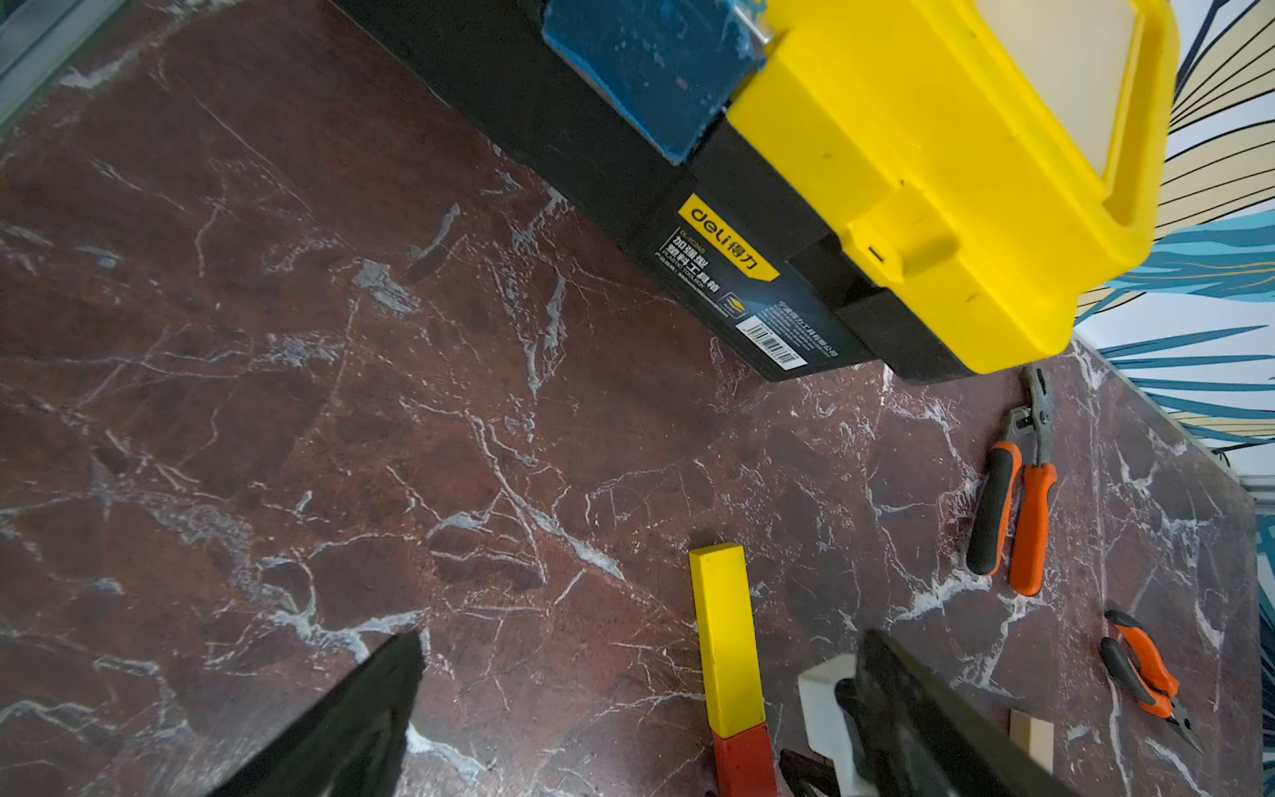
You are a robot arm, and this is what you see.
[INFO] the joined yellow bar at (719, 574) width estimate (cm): 3.2
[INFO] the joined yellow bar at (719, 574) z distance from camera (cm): 25.2
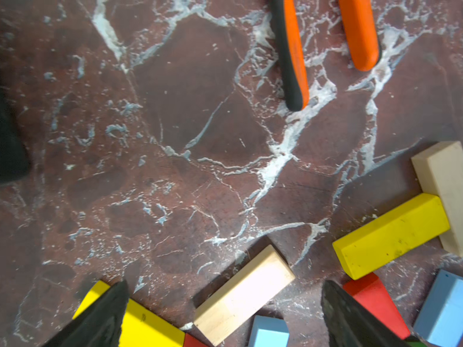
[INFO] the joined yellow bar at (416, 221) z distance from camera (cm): 16.5
